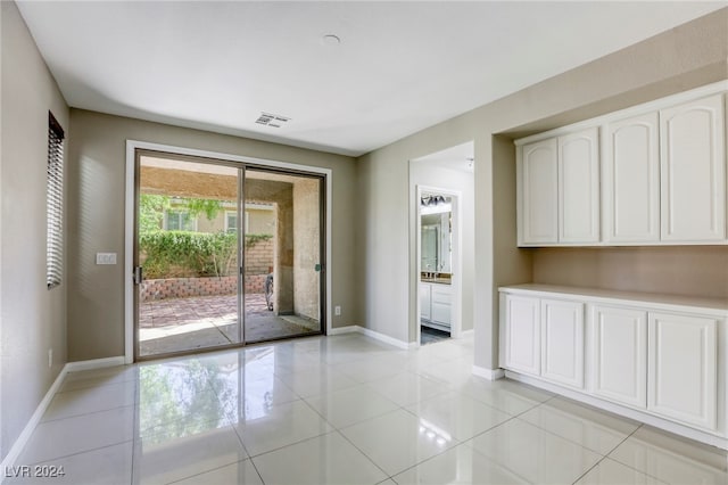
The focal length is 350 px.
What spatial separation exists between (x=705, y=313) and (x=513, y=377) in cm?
163

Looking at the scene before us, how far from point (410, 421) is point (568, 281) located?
84.6 inches

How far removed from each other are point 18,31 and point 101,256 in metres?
2.23

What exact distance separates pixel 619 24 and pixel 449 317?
4049 millimetres

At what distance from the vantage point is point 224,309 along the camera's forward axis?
14.6 ft

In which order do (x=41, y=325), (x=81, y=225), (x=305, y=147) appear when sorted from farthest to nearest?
(x=305, y=147)
(x=81, y=225)
(x=41, y=325)

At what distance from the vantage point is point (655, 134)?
2.59m

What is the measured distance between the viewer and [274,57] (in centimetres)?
263

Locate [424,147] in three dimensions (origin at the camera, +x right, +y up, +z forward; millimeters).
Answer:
(733, 1144, 4191)

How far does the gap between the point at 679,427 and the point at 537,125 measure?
252 centimetres

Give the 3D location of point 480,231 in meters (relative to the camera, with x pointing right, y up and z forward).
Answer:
(1.17, 0.11, 3.51)

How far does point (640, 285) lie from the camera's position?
299 centimetres

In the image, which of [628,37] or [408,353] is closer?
[628,37]

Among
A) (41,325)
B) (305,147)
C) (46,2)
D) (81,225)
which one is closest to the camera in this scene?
(46,2)

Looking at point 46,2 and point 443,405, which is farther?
point 443,405

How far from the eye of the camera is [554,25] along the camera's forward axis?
7.38ft

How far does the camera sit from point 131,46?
2.49 m

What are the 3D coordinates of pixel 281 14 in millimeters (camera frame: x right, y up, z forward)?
(-512, 1415, 2158)

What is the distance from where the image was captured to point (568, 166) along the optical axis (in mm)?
3143

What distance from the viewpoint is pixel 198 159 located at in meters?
4.28

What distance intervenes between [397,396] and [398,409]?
9.6 inches

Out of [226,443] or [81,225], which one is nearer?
[226,443]

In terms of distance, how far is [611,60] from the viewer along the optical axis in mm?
2561
